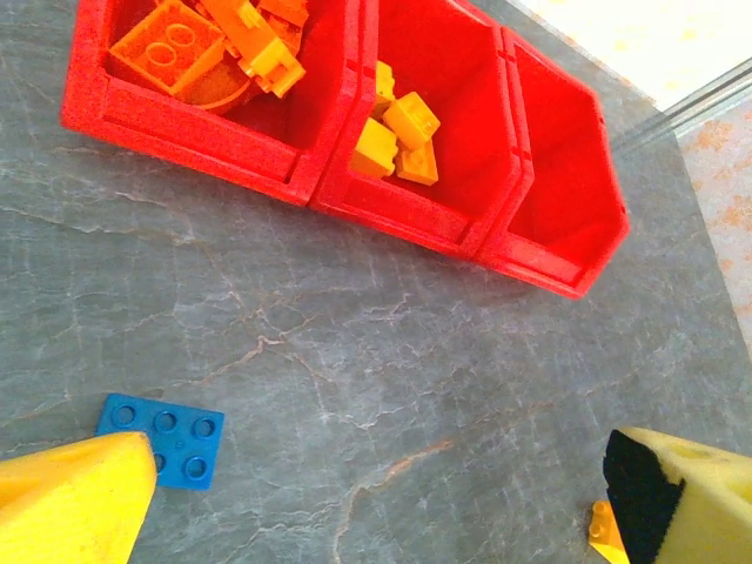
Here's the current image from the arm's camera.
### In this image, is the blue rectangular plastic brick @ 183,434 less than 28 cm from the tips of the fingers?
Yes

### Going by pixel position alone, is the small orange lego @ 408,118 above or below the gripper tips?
Above

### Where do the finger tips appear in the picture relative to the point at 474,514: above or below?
Above

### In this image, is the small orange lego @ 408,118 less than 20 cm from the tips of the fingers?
No

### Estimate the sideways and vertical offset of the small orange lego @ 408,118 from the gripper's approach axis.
2.0 cm to the right, then 3.8 cm up

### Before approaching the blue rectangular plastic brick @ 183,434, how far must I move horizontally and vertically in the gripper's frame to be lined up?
8.0 cm to the left, then 6.8 cm down

